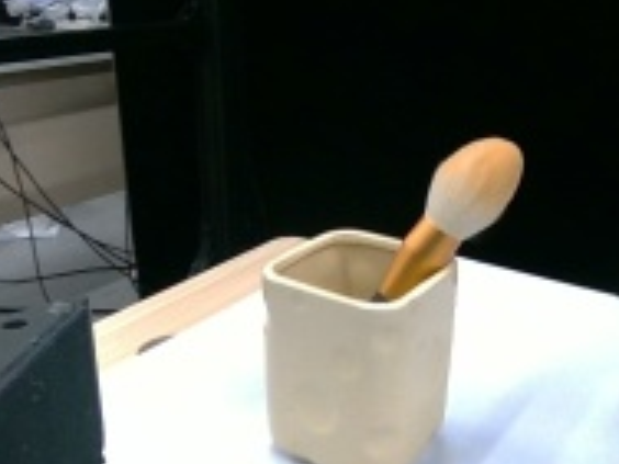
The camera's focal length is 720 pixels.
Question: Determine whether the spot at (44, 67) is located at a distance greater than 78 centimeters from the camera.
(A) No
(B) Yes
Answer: (B) Yes

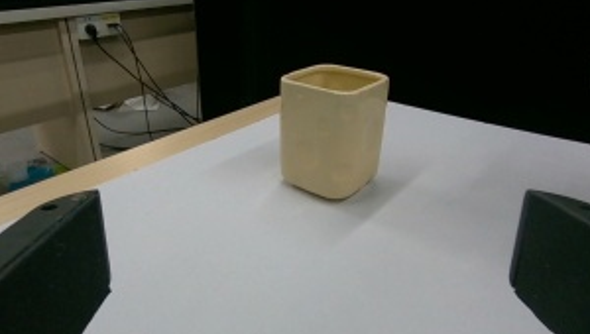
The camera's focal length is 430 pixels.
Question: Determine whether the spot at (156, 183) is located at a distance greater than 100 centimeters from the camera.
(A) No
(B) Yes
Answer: (A) No

